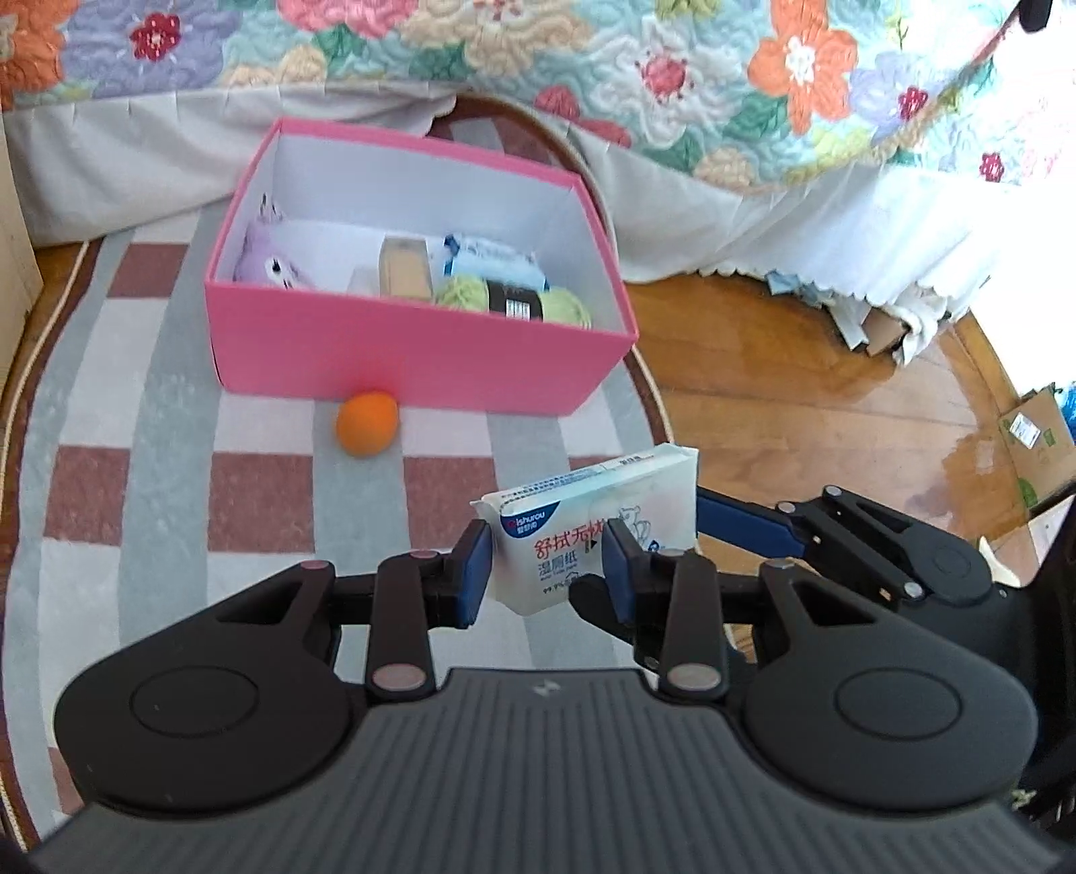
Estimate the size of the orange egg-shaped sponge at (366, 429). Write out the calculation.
Physical size ≈ 4.4 cm
Opposite edges: (366, 392), (366, 457)
Apparent size = 457 - 392 = 65 px
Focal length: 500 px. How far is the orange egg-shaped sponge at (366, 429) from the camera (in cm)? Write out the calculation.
Distance = focal length × physical size / apparent size = 500 × 4.4 / 65 = 33.8 cm
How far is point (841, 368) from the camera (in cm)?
76.2
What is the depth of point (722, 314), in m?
0.654
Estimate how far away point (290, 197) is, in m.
0.396
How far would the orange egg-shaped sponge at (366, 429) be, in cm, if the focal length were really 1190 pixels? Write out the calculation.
Distance = focal length × physical size / apparent size = 1190 × 4.4 / 65 = 80.6 cm
